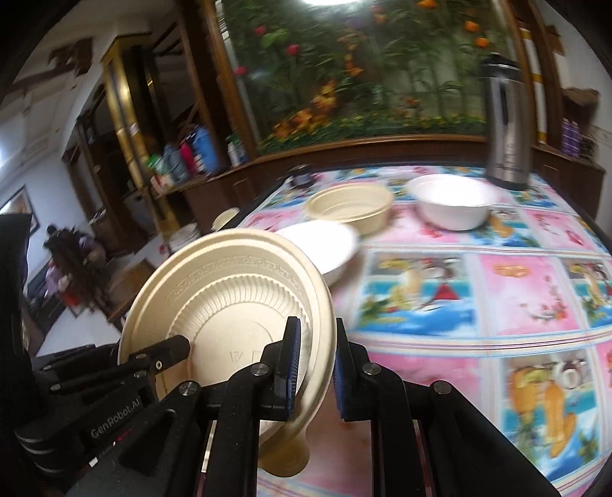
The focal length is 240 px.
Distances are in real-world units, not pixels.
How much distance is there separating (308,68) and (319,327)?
1.450 m

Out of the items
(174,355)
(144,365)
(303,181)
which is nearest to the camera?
(144,365)

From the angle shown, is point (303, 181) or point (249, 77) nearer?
point (303, 181)

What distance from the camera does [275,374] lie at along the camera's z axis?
7.7 centimetres

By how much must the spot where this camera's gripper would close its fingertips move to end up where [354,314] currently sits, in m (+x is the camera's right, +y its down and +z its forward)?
(0.042, 0.016, 0.107)

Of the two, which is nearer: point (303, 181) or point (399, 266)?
point (399, 266)

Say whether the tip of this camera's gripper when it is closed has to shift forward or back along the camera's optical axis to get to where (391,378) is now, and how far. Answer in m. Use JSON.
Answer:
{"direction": "back", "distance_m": 0.057}

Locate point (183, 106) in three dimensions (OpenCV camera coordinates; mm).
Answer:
(-1236, -1508, 1632)

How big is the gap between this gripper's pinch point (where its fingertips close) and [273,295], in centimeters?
4.7

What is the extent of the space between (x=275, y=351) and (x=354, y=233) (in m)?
0.208

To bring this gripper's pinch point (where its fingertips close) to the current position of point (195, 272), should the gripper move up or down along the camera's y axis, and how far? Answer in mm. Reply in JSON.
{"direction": "up", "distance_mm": 29}

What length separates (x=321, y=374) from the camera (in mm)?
85

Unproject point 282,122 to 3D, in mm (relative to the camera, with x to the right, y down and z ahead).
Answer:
(-189, -874, 1274)

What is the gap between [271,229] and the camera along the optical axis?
0.445 m

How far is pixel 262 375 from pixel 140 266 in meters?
1.517

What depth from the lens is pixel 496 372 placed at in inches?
5.40

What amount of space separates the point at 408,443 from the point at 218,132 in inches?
69.75

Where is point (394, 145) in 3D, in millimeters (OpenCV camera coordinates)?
(439, -629, 1097)

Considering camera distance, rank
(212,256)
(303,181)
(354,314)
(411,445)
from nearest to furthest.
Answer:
(411,445) → (212,256) → (354,314) → (303,181)

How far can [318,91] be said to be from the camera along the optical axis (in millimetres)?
1079

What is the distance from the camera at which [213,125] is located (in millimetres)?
1324

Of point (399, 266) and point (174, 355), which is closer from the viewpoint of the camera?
point (174, 355)

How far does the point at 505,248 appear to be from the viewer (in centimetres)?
24.5

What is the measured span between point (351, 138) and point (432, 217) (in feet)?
3.639

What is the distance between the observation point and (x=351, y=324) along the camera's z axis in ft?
0.745

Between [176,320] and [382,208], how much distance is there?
11.03 inches

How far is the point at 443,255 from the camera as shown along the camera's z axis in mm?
270
